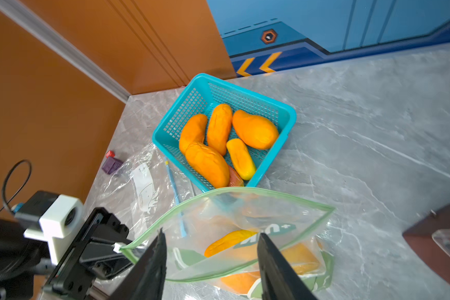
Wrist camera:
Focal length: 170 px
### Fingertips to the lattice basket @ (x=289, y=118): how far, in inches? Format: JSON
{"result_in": 13.9}

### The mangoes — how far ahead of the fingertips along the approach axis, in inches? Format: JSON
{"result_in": 13.7}

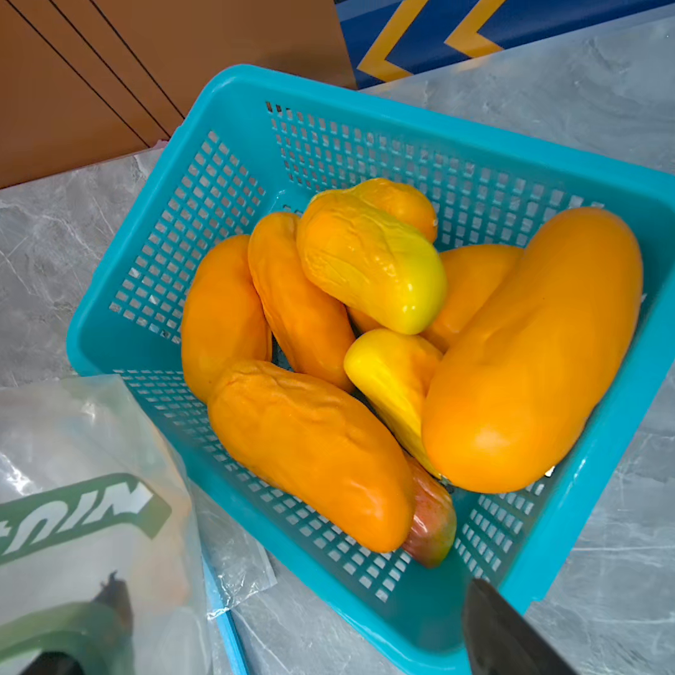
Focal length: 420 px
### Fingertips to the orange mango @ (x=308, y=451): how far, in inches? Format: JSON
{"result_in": 5.9}

